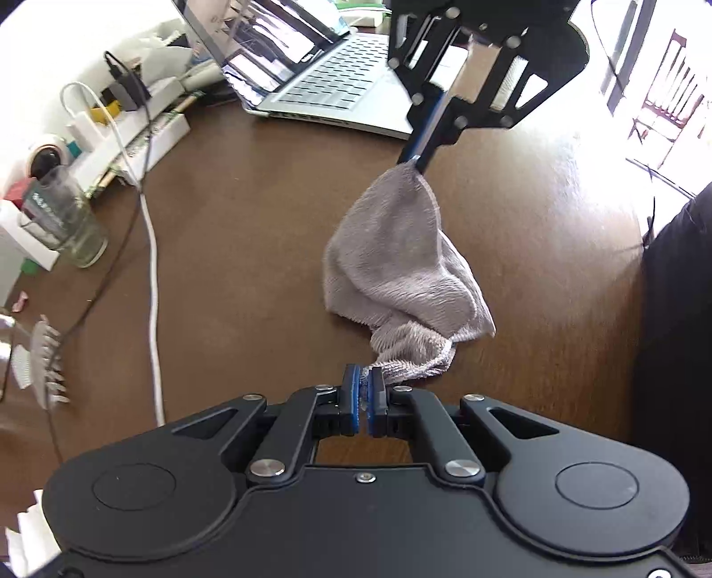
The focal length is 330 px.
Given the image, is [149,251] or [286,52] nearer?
[149,251]

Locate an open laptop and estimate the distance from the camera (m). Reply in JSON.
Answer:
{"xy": [320, 66], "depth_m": 0.425}

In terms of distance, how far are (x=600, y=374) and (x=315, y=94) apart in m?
0.454

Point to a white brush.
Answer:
[42,360]

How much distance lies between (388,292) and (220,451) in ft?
0.575

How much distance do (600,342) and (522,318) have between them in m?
0.081

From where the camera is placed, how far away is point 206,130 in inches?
15.36

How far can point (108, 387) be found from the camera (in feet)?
0.785

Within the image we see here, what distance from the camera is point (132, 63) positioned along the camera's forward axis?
332 millimetres

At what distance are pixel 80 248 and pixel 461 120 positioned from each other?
401 mm

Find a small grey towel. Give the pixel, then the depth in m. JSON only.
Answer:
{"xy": [400, 266], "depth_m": 0.228}

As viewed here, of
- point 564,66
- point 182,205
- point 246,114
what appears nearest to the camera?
point 564,66

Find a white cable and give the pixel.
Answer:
(154,266)

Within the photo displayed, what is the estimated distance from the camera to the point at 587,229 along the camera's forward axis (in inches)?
11.17

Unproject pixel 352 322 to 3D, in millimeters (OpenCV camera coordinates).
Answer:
(-8, 20, 256)

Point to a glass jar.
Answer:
[70,222]

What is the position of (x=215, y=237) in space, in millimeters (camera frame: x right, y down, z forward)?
(-145, -57, 302)

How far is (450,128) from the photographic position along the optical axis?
18.3cm

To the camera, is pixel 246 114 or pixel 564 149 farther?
pixel 246 114

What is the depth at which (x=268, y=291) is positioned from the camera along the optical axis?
0.272 m

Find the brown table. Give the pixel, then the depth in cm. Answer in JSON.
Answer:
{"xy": [248, 248], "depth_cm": 29.2}

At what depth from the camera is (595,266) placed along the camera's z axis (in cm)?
26.4

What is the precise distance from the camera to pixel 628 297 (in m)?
0.248
